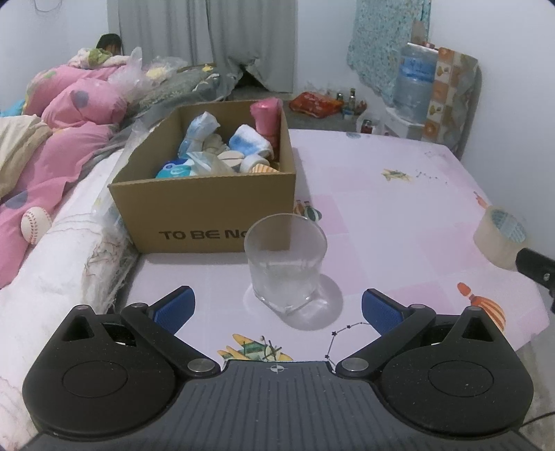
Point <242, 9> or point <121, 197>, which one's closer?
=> point <121, 197>
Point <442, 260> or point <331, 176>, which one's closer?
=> point <442, 260>
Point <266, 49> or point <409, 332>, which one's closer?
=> point <409, 332>
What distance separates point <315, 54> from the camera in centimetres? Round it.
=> 219 centimetres
